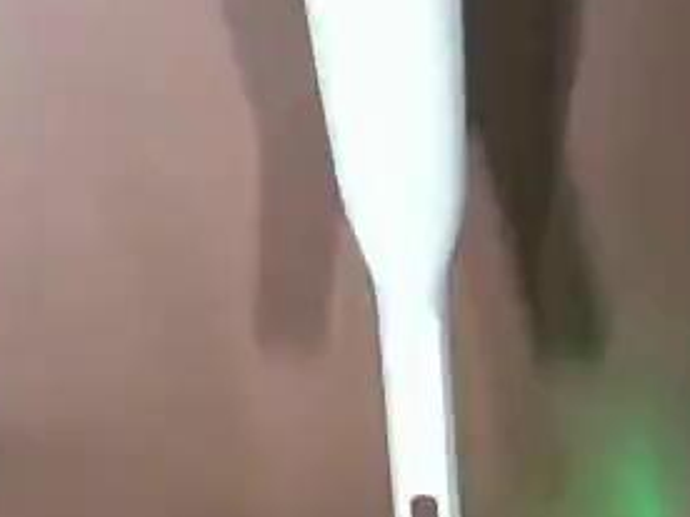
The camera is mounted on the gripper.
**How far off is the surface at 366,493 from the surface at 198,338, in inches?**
5.6 inches

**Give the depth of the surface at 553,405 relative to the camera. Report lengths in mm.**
440 millimeters

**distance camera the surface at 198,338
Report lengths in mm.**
424 millimeters

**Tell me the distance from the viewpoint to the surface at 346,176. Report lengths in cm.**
28.3 centimeters

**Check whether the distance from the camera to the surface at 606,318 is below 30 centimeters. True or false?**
false

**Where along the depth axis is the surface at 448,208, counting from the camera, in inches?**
11.3 inches

